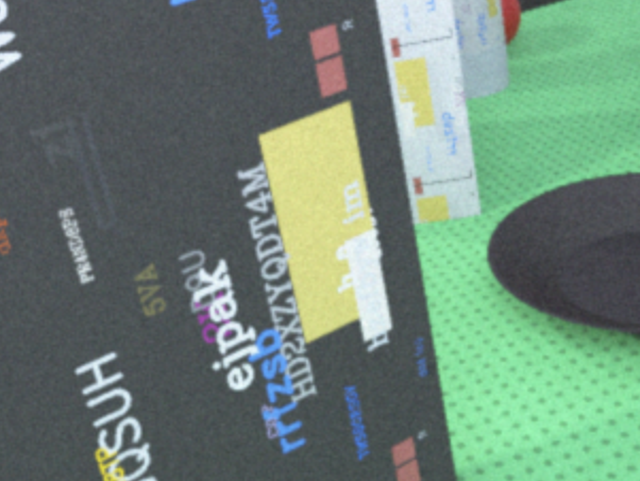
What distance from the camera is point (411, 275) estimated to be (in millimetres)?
315

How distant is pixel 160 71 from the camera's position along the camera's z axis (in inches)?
9.75

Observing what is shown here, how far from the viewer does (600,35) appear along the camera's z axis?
0.877 m

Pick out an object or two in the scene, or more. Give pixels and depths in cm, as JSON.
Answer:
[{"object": "box", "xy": [419, 32], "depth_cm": 56.3}]

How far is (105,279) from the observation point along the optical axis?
10.25 inches

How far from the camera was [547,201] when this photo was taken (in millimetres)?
576

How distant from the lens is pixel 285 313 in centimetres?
29.5
